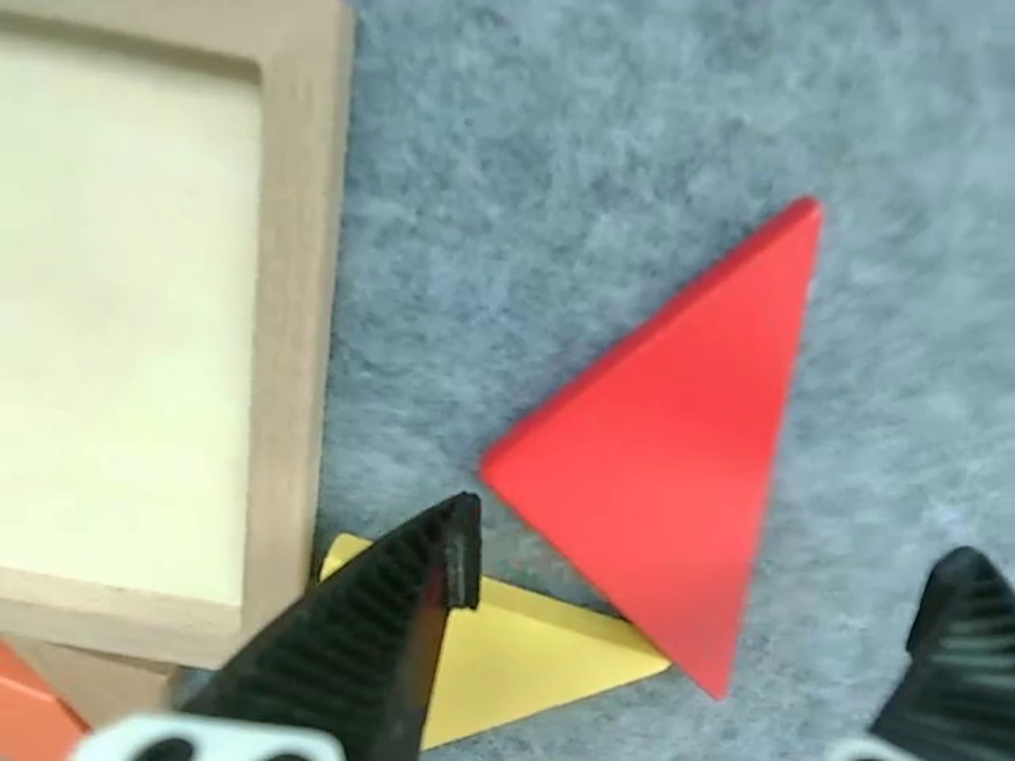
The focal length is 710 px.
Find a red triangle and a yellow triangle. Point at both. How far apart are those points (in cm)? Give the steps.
Red triangle: at (639, 468), depth ≈ 12.0 cm
Yellow triangle: at (530, 653), depth ≈ 13.6 cm
Offset in the image plane ≈ 4.1 cm
Depth offset = 13.6 - 12.0 = 1.6 cm
Straight-line distance = sqrt(offset in the image plane^2 + depth offset^2) = sqrt(4.1^2 + 1.6^2) = 4.4 cm
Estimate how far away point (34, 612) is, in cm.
13.6
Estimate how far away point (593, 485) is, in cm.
12.1
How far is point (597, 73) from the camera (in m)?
0.10
